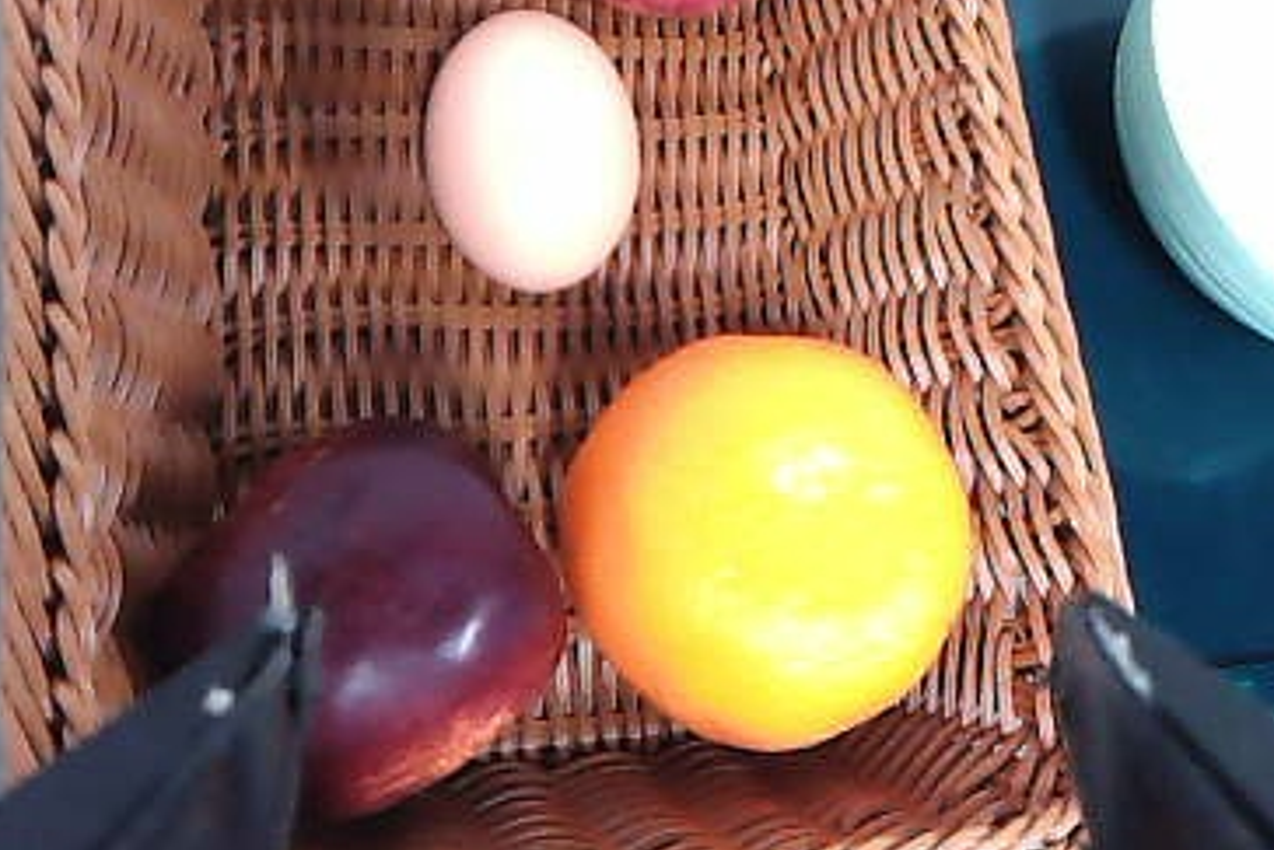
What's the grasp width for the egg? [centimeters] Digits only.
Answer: 4.3
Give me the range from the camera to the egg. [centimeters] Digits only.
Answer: 31.5
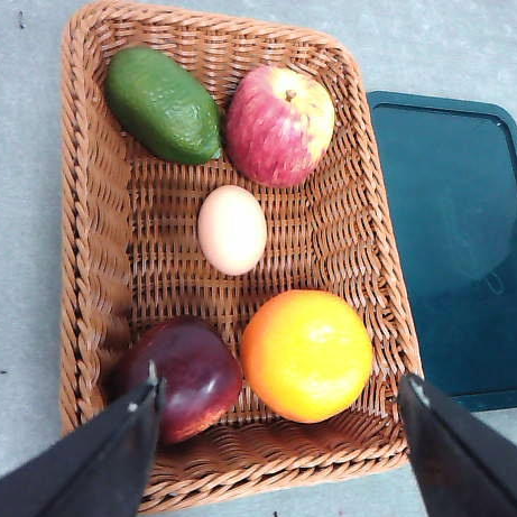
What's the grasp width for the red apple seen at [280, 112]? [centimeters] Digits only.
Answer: 6.9
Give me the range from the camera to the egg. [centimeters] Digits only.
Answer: 31.5
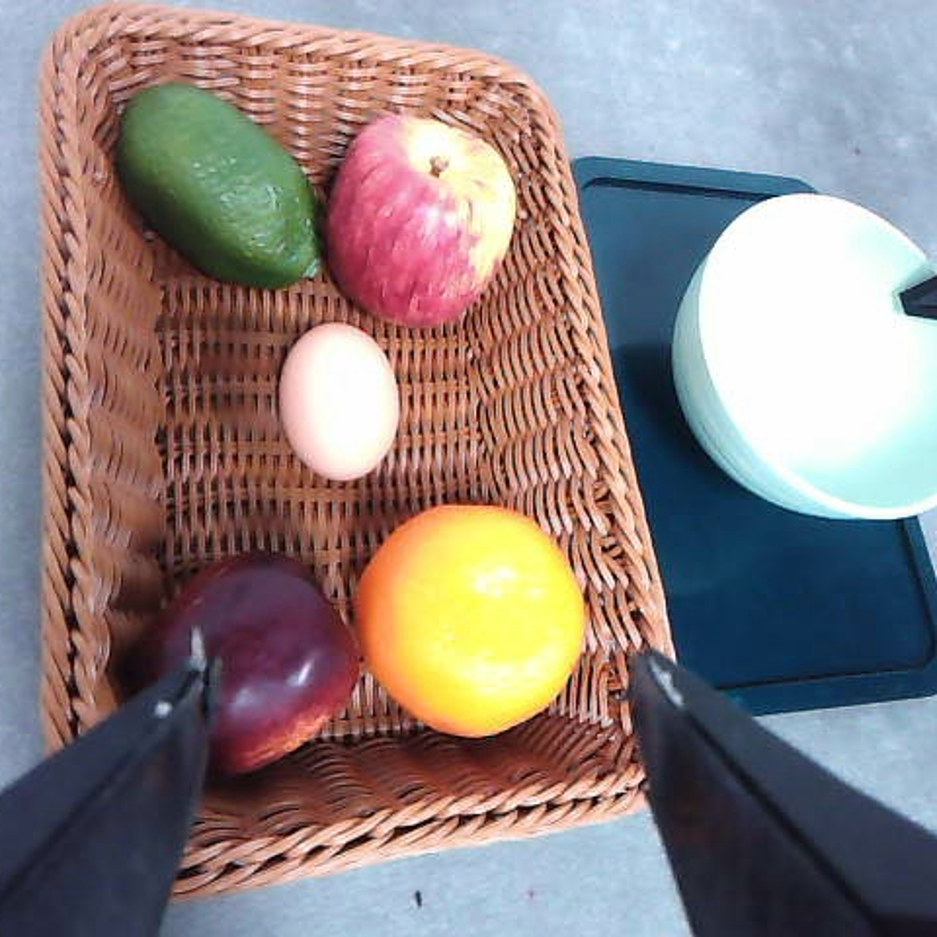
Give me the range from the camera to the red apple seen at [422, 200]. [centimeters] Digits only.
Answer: 31.1
